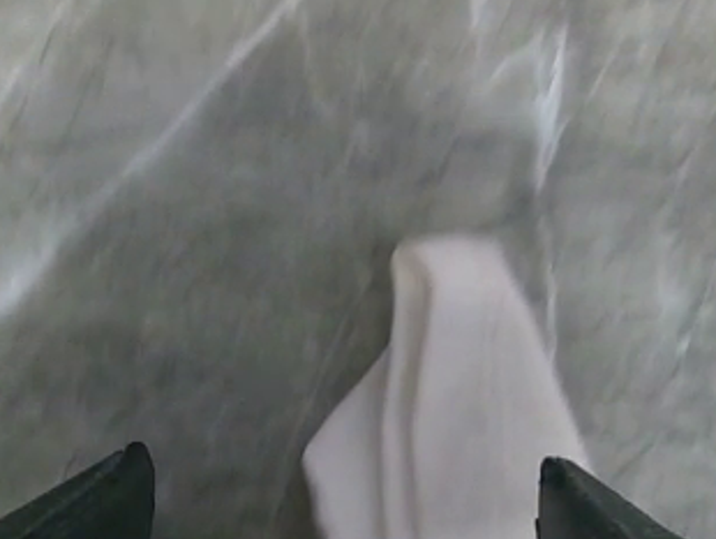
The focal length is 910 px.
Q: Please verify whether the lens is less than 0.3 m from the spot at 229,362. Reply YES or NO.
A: YES.
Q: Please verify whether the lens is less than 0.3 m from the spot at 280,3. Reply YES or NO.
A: YES.
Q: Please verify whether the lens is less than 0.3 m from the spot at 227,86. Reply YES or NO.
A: YES.
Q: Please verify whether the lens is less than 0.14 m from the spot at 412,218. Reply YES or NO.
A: NO.
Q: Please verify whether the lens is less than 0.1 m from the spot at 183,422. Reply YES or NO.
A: NO.
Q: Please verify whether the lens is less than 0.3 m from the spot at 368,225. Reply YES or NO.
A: YES.
